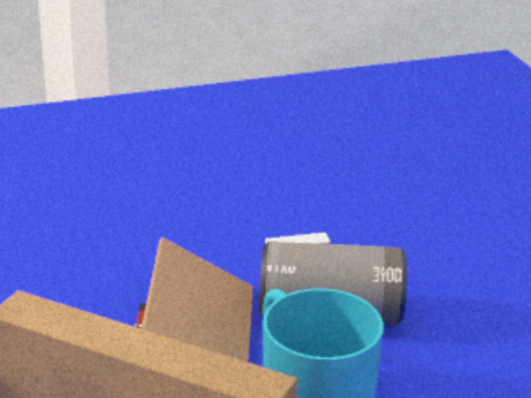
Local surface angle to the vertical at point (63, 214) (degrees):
90 deg
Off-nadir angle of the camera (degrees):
60 deg
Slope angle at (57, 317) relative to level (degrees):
0 deg
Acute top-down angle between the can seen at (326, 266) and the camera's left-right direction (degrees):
4 deg
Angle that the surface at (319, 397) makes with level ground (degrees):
88 deg
